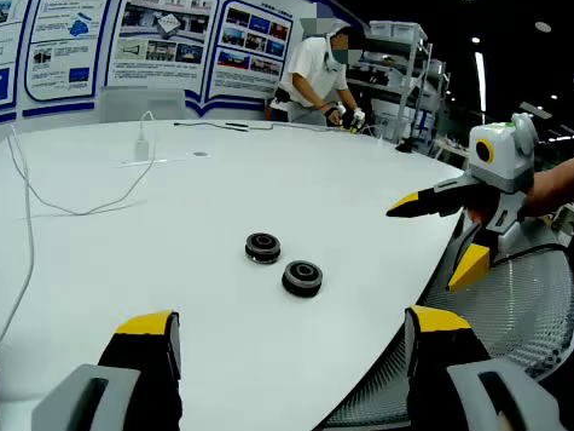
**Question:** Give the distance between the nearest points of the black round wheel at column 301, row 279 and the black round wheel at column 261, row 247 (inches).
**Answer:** 1.0

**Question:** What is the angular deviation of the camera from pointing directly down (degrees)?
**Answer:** 63

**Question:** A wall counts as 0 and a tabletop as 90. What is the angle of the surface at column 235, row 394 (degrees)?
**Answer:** 90

